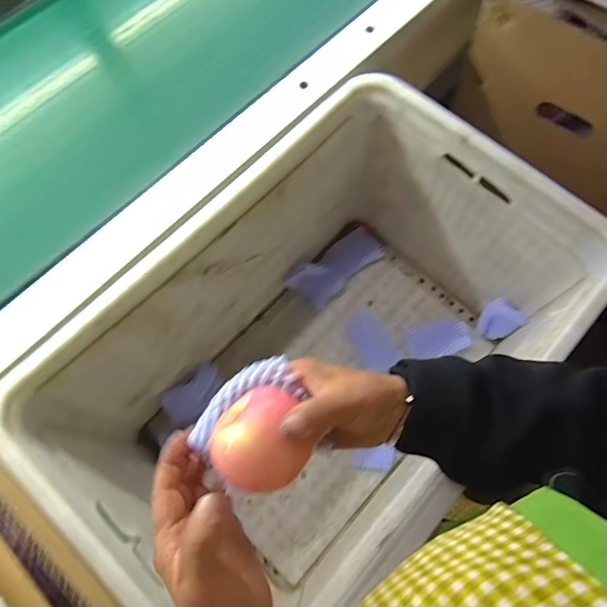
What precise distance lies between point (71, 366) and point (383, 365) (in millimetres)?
395

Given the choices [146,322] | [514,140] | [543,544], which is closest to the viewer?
[543,544]

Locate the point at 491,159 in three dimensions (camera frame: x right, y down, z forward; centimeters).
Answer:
(19.8, -15.1, 45.8)

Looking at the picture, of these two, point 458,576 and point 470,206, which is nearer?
point 458,576

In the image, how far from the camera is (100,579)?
330 mm

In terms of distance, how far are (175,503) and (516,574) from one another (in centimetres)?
20.4

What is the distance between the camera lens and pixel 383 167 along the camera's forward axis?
58.6 cm

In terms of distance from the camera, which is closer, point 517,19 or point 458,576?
point 458,576

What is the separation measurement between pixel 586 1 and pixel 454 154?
0.199 meters

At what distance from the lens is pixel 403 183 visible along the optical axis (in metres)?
0.581

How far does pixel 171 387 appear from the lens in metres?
0.593

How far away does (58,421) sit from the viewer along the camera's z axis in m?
0.450

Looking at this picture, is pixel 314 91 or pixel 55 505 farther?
pixel 314 91

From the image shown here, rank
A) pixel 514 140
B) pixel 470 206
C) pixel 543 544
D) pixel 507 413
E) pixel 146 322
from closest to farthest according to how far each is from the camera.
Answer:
pixel 543 544
pixel 507 413
pixel 146 322
pixel 470 206
pixel 514 140

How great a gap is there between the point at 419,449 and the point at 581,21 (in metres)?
0.499

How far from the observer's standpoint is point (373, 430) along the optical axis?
11.83 inches

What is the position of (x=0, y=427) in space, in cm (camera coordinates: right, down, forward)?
(-25.3, 10.5, 37.6)

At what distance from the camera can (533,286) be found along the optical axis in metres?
0.529

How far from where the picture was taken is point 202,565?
0.234 metres

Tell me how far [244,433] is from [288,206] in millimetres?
353

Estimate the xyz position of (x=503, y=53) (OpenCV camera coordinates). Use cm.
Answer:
(24.5, -30.4, 54.1)

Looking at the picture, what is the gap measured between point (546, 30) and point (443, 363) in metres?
0.417

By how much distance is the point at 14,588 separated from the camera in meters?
0.299
